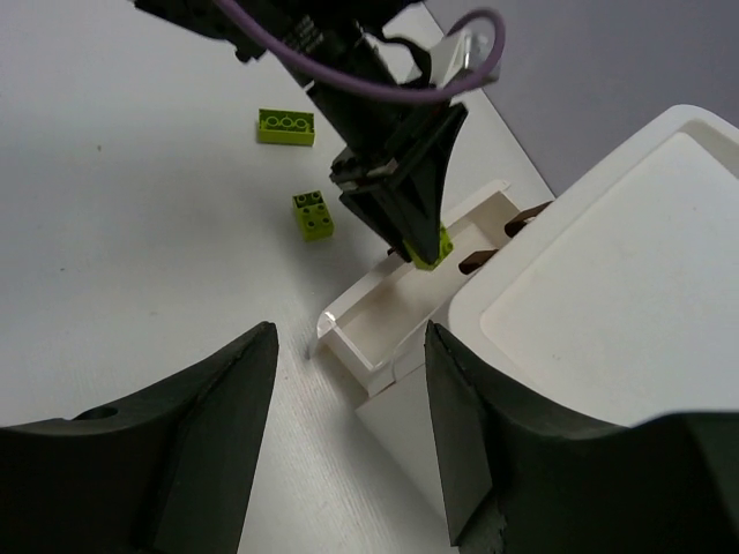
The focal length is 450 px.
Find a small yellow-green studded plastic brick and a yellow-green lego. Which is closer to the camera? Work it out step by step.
Small yellow-green studded plastic brick: at (281, 127), depth ≈ 51.7 cm
Yellow-green lego: at (445, 242), depth ≈ 37.8 cm
Comparison: 37.8 < 51.7
Answer: yellow-green lego
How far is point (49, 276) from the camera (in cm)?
41.8
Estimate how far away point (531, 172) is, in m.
0.595
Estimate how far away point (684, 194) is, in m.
0.284
